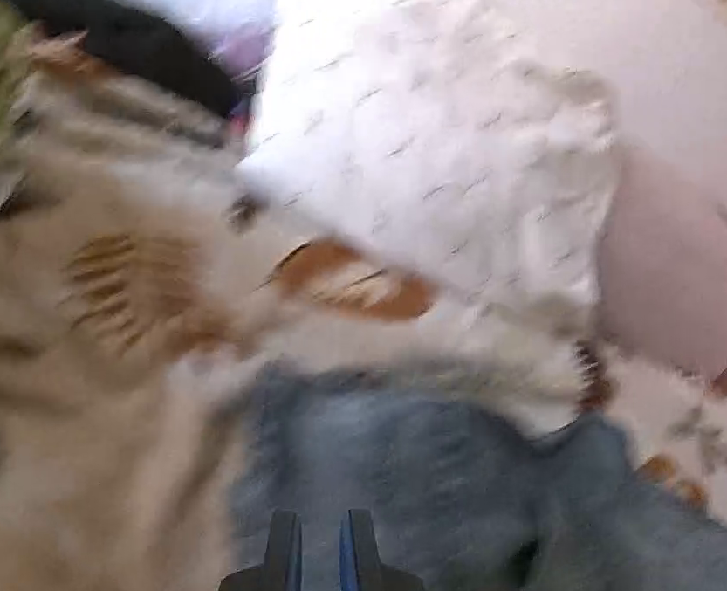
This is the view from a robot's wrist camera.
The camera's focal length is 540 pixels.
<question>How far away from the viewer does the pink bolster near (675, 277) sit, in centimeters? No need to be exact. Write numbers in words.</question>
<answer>Sixty-three centimetres</answer>
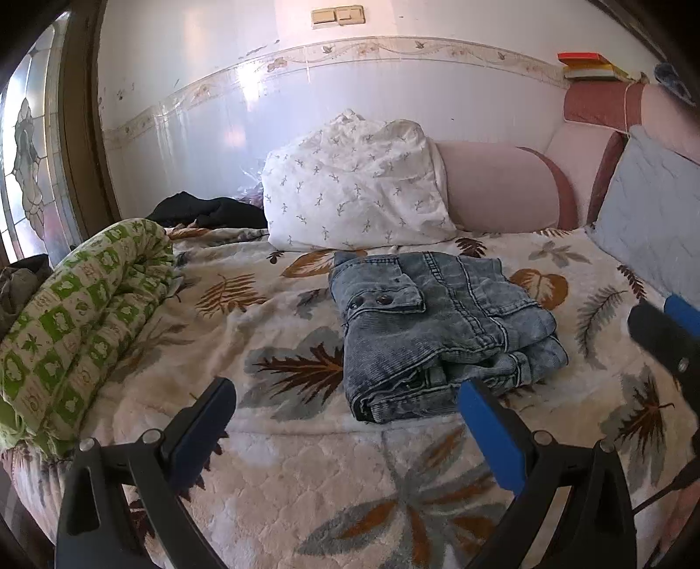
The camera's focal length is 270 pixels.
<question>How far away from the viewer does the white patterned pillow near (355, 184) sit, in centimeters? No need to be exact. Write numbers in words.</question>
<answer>Forty-seven centimetres</answer>
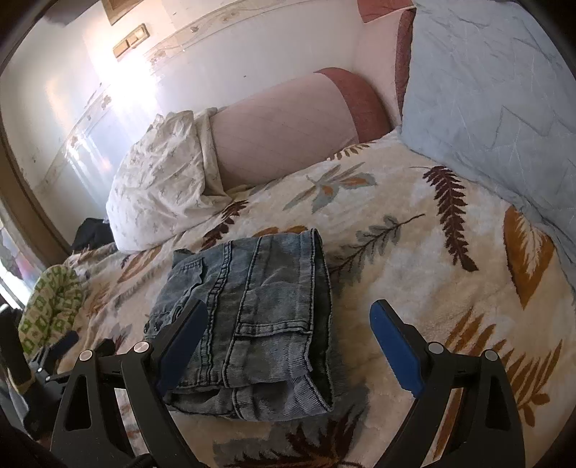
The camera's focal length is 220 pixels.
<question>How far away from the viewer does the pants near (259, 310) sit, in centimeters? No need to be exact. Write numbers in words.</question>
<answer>Nineteen centimetres</answer>
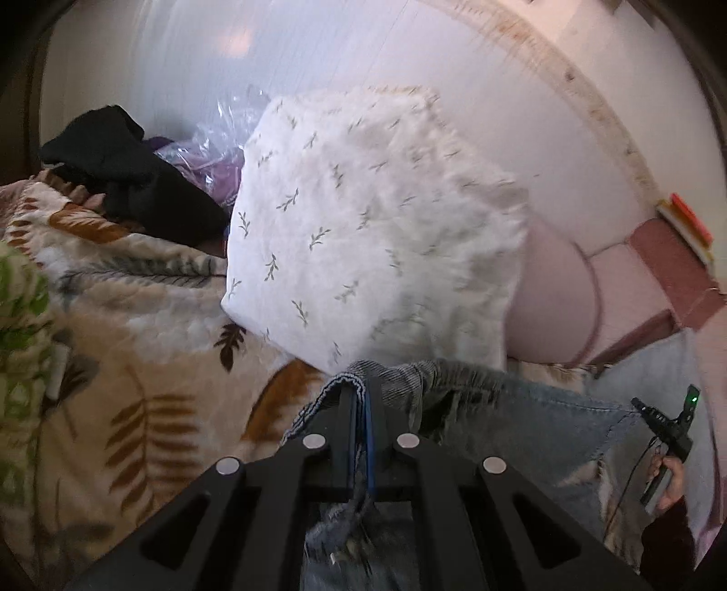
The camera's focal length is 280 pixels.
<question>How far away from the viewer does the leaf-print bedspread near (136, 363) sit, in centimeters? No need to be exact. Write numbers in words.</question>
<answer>Twenty-two centimetres</answer>
